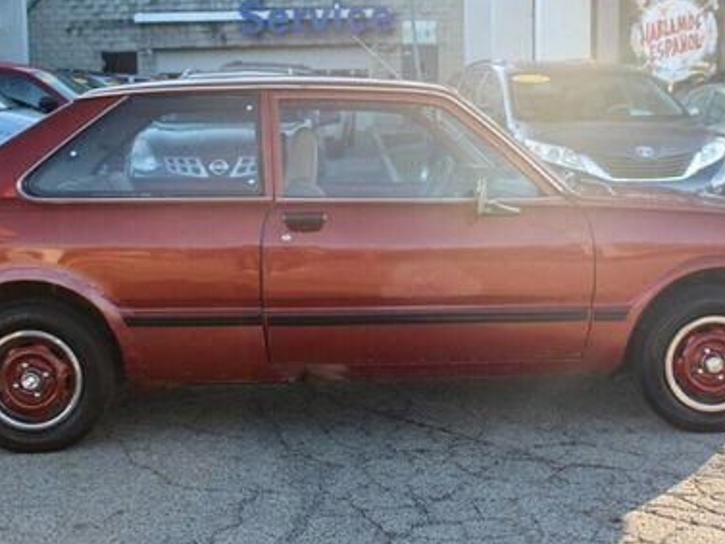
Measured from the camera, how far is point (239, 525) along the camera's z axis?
12.4ft

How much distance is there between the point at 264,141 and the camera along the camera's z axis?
14.9 feet

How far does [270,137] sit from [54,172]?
2.98 feet

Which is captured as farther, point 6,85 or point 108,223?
point 6,85

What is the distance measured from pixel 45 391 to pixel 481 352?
5.93 feet

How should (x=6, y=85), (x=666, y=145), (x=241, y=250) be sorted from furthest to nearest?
(x=6, y=85)
(x=666, y=145)
(x=241, y=250)

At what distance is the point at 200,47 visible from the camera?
31653 mm

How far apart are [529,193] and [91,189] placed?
72.3 inches

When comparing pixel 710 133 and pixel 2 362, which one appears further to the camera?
pixel 710 133

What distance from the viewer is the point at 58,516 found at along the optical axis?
390cm

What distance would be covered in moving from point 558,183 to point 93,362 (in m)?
2.08

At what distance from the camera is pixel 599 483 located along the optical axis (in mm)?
4143

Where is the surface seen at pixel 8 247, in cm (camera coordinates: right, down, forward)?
(-142, -10, 438)

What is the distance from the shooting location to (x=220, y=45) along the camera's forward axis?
31.5 meters

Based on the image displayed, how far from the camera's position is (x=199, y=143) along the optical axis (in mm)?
4598

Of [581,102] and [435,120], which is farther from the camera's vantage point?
[581,102]

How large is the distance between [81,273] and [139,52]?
2860cm

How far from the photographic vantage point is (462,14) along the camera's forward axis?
31086 millimetres

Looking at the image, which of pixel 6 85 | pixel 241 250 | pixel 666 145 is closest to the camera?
pixel 241 250

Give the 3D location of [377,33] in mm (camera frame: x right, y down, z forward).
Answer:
(444, -6875, 31097)

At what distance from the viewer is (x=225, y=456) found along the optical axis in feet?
14.7

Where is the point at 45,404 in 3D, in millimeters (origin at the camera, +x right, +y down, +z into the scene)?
(-1304, 544, 4491)

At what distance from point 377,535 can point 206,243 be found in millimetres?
1402
